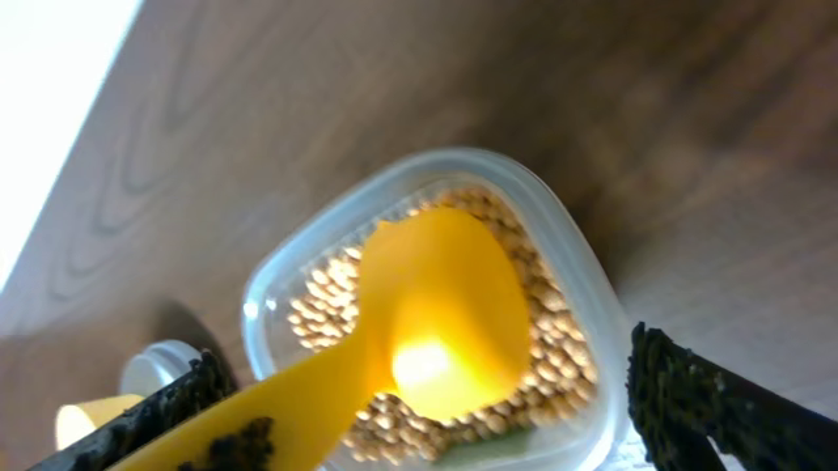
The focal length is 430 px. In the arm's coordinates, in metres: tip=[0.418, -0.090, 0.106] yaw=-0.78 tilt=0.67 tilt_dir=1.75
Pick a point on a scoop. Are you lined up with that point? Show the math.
Scoop: pixel (435, 348)
Where the gripper would land if lowered straight down: (462, 357)
Gap right in the picture ≈ -0.007 m
Gap up in the picture ≈ 0.001 m
Picture right, in the arm's axes = (cos(yaw), sin(yaw)) = (cos(-0.78), sin(-0.78)) = (0.711, -0.703)
Picture up, in the arm's axes = (-sin(yaw), cos(yaw)) = (0.703, 0.711)
Move = gap right · picture right + gap up · picture up = -0.007 · (0.711, -0.703) + 0.001 · (0.703, 0.711) = (-0.004, 0.006) m
Goal = tip + move = (0.418, -0.090) + (-0.004, 0.006) = (0.414, -0.084) m
Distance to move = √((-0.004)² + 0.006²) = 0.007 m
Lined up (within 0.02 m)? 0.007 < 0.02, so yes
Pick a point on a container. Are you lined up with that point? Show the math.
Container: pixel (571, 445)
Where the gripper would land if lowered straight down: (462, 357)
Gap right in the picture ≈ 0.022 m
Gap up in the picture ≈ -0.033 m
Picture right, in the arm's axes = (cos(yaw), sin(yaw)) = (cos(-0.78), sin(-0.78)) = (0.711, -0.703)
Picture up, in the arm's axes = (-sin(yaw), cos(yaw)) = (0.703, 0.711)
Move = gap right · picture right + gap up · picture up = 0.022 · (0.711, -0.703) + (-0.033) · (0.703, 0.711) = (-0.008, -0.039) m
Goal = tip + move = (0.418, -0.090) + (-0.008, -0.039) = (0.410, -0.129) m
Distance to move = √((-0.008)² + (-0.039)²) = 0.040 m
Lined up (within 0.02 m)? 0.040 ≥ 0.02, so no
